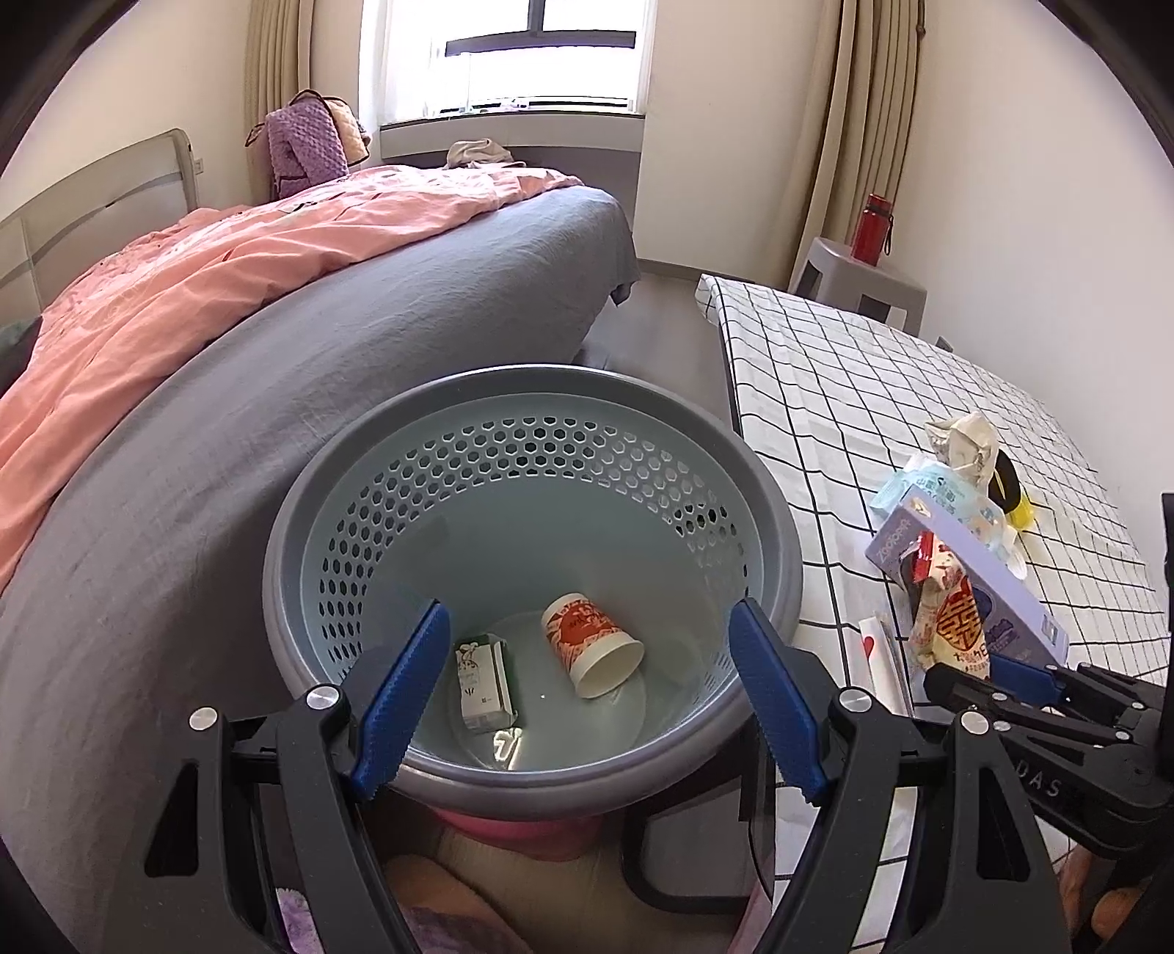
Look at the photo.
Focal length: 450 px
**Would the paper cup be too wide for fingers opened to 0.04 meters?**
yes

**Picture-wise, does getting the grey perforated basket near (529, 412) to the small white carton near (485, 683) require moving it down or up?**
down

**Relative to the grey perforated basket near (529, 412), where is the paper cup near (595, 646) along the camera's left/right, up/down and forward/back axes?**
right 0.047 meters, down 0.184 meters, forward 0.054 meters

